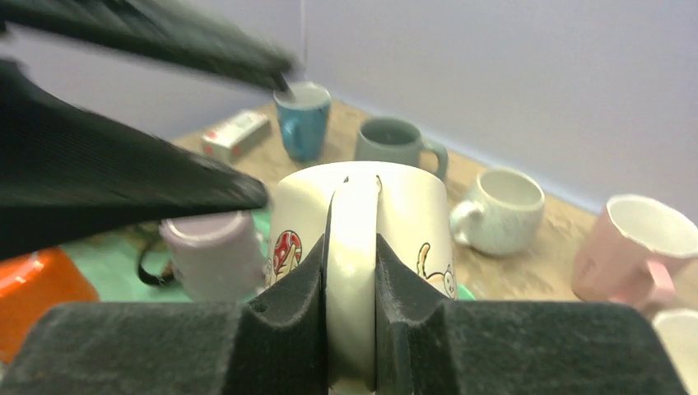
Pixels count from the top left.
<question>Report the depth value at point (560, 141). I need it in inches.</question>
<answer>roughly 21.2 inches</answer>
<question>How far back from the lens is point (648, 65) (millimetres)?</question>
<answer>roughly 433 millimetres</answer>
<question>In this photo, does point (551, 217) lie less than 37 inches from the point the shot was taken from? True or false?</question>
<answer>true</answer>
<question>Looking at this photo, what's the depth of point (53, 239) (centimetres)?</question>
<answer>roughly 7.3 centimetres</answer>
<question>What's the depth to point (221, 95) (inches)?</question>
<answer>roughly 26.5 inches</answer>
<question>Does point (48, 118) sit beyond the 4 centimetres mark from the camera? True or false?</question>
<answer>true</answer>
